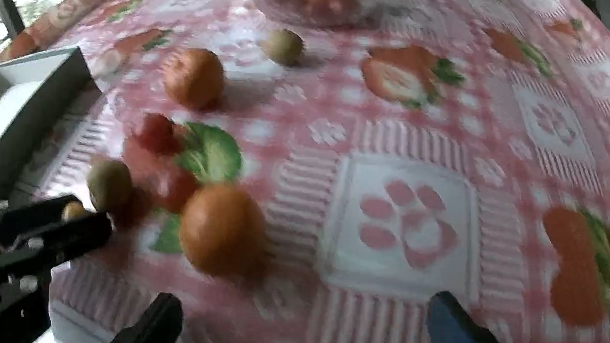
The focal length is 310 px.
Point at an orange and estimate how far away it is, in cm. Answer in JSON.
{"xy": [223, 235], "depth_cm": 10.6}
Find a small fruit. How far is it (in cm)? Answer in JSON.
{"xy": [108, 180], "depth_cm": 12.7}
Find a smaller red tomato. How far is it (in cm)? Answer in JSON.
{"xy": [153, 132], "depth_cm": 15.0}
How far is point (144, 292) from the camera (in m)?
0.121
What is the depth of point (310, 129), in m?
0.168
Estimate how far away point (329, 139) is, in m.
0.164
